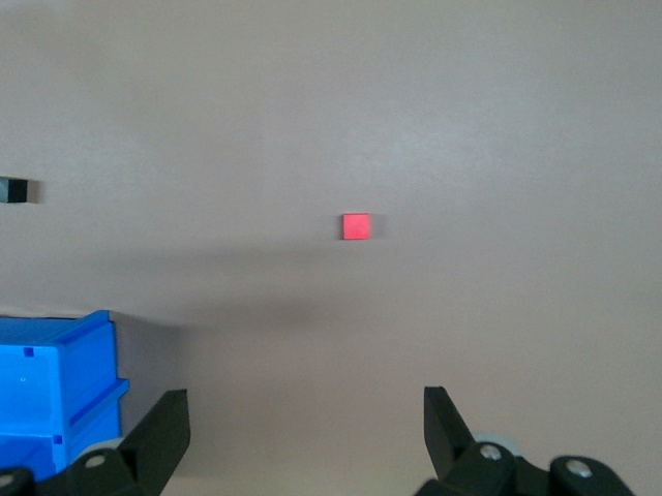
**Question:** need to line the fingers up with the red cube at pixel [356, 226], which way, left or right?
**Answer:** Pretty sure it's right.

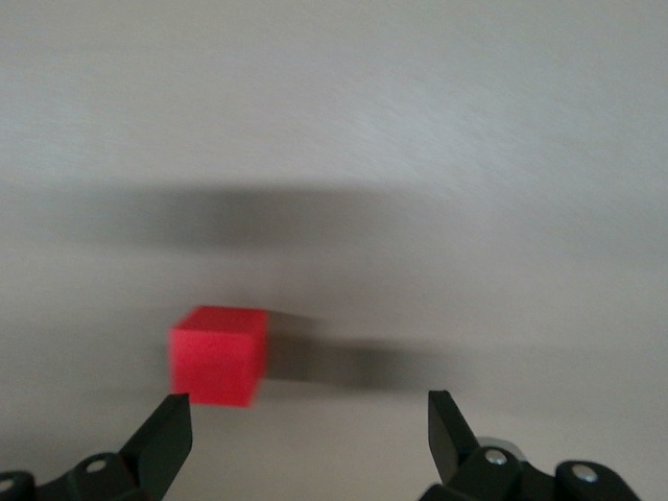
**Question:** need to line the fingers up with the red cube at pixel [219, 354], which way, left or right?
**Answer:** Pretty sure it's left.

